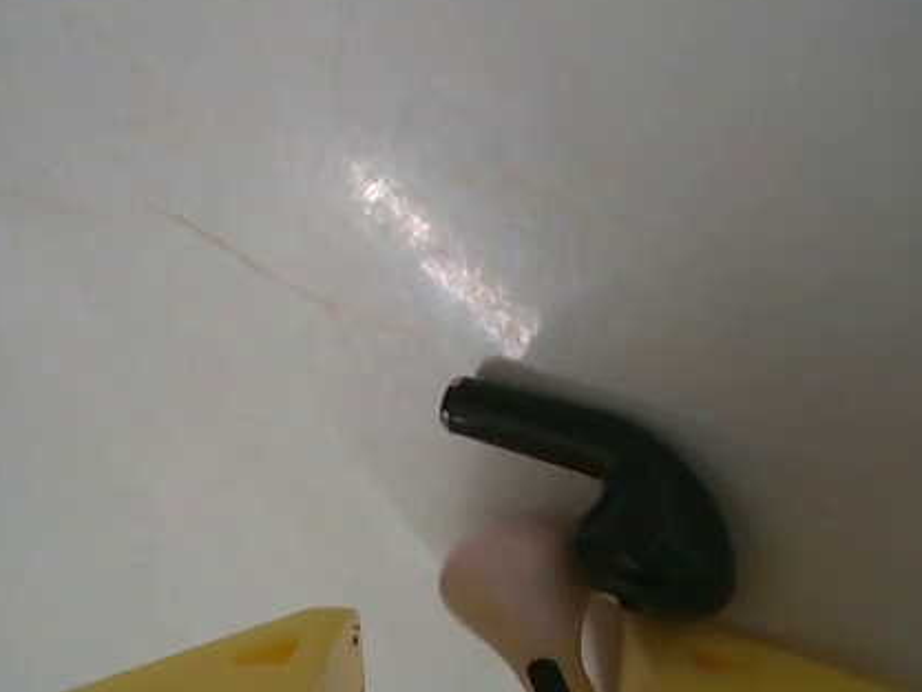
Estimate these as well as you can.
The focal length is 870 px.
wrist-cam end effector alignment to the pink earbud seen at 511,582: Right: 0 centimeters, then up: 1 centimeter
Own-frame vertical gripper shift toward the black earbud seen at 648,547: Up
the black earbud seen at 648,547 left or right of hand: Right
